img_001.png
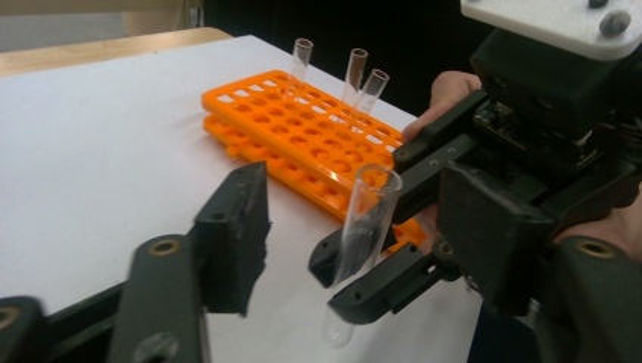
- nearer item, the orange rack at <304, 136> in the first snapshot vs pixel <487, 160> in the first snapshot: Pixel <487, 160> in the first snapshot.
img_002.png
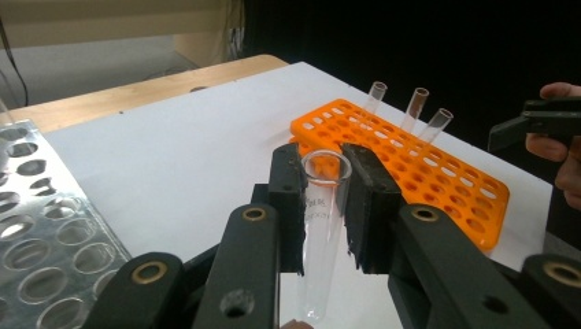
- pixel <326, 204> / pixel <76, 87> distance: 78.5 inches.
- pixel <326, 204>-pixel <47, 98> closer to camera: Pixel <326, 204>.
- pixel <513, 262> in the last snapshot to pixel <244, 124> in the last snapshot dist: 14.3 inches.
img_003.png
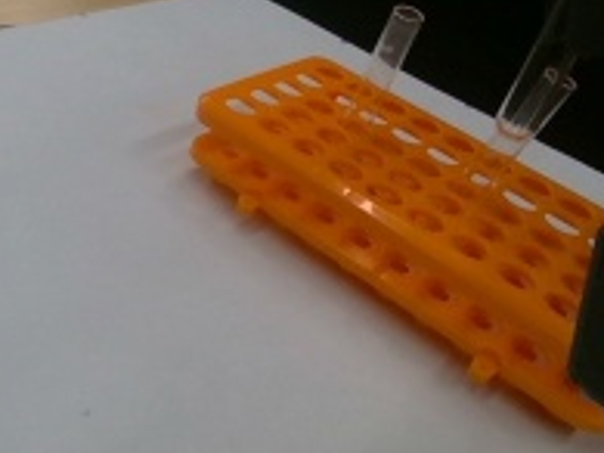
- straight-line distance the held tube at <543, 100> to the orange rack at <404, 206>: 2.9 inches.
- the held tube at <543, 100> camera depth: 12.6 inches.
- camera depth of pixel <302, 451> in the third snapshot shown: 10.3 inches.
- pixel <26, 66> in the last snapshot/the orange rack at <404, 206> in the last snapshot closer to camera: The orange rack at <404, 206> in the last snapshot.
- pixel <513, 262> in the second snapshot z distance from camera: 12.5 inches.
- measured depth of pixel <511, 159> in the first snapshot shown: 5.4 inches.
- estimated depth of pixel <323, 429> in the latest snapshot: 10.7 inches.
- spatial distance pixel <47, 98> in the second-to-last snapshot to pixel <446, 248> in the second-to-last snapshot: 76.9 inches.
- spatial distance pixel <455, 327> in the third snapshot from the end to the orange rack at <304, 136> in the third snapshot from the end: 7.8 inches.
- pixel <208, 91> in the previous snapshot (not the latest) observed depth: 18.9 inches.
